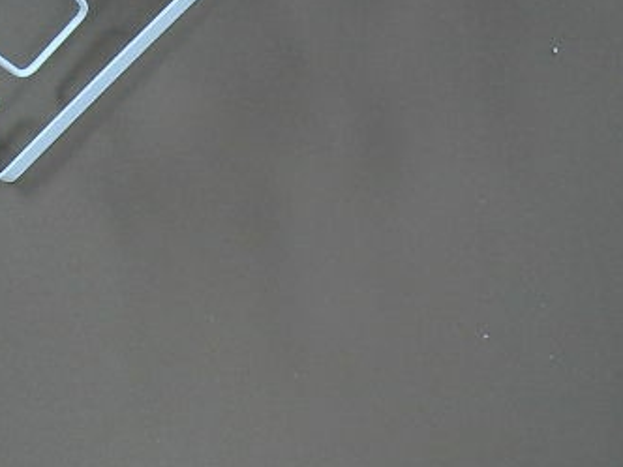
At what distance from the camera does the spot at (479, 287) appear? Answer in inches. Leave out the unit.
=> 15.5
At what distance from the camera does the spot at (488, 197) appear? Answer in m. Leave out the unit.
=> 0.395
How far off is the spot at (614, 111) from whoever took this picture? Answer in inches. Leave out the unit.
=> 15.4
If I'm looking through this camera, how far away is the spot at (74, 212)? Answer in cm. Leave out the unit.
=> 41.1
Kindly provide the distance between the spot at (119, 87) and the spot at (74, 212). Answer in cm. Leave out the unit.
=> 6.2
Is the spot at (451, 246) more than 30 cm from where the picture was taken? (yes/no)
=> yes
